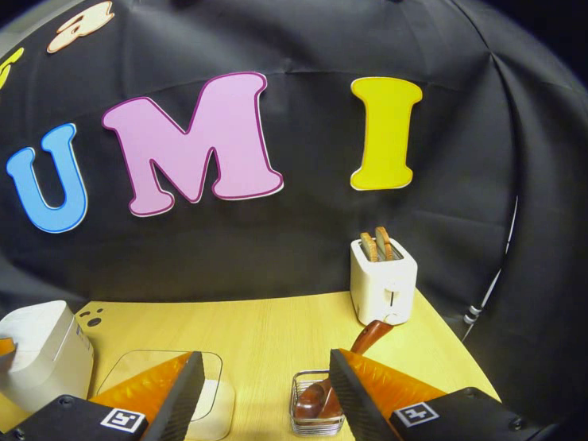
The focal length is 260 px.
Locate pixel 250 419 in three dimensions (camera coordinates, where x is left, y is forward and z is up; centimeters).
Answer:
(5.5, 28.5, -36.1)

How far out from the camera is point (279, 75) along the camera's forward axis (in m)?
0.446

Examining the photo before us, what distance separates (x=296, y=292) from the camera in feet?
2.232

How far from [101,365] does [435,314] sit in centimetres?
84.2

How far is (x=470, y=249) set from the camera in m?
0.580

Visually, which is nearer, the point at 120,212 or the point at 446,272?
the point at 120,212

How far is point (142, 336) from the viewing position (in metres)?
0.523

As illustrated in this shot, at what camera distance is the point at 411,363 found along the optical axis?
38.2 centimetres

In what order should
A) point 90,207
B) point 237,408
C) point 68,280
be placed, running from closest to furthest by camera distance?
point 237,408, point 90,207, point 68,280

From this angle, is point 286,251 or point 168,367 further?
point 286,251

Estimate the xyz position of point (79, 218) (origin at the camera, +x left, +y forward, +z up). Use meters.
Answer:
(0.537, 0.477, 0.026)

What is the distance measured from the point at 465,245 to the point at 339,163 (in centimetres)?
42.9

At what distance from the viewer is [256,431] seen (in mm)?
261

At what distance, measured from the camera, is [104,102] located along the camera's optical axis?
0.390 metres

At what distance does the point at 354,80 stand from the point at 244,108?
0.799ft

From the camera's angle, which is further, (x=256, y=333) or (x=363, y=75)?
(x=256, y=333)

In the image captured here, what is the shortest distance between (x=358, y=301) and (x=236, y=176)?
41.4 cm

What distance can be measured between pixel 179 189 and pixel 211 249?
18.8 centimetres

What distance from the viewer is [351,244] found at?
2.079ft

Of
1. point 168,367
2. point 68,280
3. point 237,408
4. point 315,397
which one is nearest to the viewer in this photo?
point 168,367

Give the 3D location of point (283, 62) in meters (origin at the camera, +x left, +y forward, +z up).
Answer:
(0.006, 0.434, 0.374)

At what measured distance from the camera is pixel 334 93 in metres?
0.471

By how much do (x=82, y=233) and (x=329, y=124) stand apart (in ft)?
2.246
